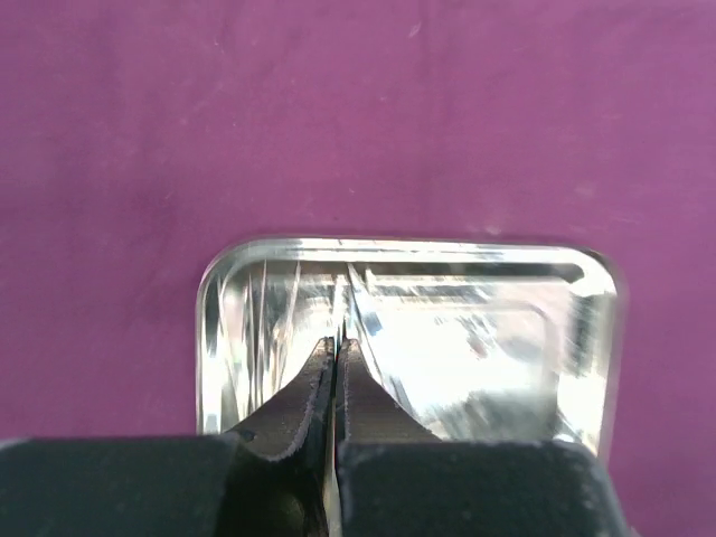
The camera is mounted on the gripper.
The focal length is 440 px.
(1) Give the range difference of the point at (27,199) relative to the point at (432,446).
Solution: 15.6cm
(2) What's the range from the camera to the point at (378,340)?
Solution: 23.5cm
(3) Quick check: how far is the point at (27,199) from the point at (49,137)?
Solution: 2.9cm
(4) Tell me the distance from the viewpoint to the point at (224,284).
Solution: 21.2cm
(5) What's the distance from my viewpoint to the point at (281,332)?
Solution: 22.2cm
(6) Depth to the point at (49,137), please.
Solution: 18.9cm
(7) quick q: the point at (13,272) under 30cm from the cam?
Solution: yes
